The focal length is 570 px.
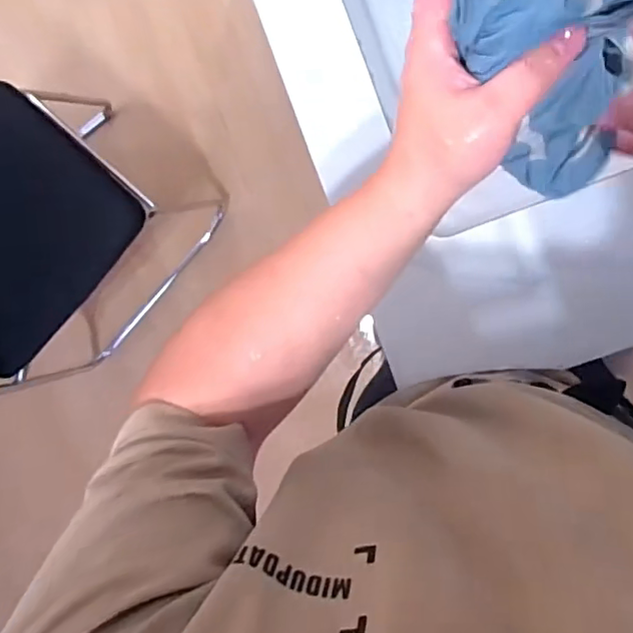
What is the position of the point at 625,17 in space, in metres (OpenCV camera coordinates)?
(0.135, -0.131, 0.221)

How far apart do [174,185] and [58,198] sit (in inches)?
17.66

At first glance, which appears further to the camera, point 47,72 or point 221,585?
point 47,72

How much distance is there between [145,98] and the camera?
1.494 metres

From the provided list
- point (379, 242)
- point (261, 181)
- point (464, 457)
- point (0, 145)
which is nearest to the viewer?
point (379, 242)

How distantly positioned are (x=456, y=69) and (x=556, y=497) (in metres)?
0.232

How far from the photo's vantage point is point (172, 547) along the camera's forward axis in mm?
285

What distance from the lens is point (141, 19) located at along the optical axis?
148.0 cm

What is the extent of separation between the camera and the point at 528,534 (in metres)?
0.292

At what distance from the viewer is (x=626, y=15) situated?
21.9cm

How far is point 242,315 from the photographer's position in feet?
1.152

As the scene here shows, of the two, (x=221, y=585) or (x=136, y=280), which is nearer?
(x=221, y=585)

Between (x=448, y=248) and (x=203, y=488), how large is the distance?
38.5 cm

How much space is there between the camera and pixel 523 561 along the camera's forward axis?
0.278 m

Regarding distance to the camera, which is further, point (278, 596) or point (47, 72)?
point (47, 72)

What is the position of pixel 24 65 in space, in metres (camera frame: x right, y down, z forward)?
(-0.746, -0.653, 1.484)

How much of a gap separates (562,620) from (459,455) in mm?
121

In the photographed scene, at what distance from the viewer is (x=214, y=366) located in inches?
14.02

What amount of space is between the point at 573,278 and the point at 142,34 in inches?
53.69

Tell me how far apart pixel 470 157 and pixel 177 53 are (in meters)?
1.427

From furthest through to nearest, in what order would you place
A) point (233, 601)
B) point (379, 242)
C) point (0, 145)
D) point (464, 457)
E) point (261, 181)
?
1. point (261, 181)
2. point (0, 145)
3. point (464, 457)
4. point (379, 242)
5. point (233, 601)

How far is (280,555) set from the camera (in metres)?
0.296

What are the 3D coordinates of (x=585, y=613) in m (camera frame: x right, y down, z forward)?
(0.113, 0.122, 0.248)
